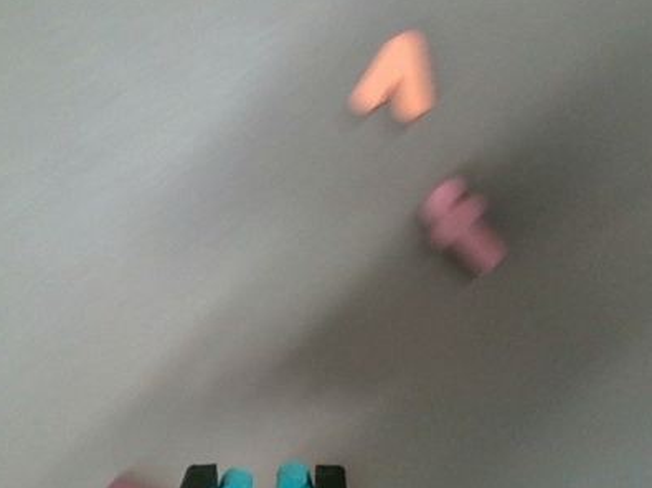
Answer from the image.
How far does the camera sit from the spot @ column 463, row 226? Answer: The camera is 8.4 inches from the spot @ column 463, row 226.
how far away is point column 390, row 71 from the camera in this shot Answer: Looks like 8.0 inches.
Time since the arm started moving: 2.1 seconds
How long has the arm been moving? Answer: 2.1 seconds
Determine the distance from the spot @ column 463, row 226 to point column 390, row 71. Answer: My estimate is 2.2 inches.
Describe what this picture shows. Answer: A blurry view of a plain grey surface with a V-shaped orange piece, a knobbly pinkish-purple piece, part of a reddish thing at the bottom edge, and two gripper fingertips.
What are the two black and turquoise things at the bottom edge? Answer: The gripper's fingertips
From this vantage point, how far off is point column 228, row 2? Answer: 7.9 inches or so.
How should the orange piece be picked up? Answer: Pinch one arm gently from both sides
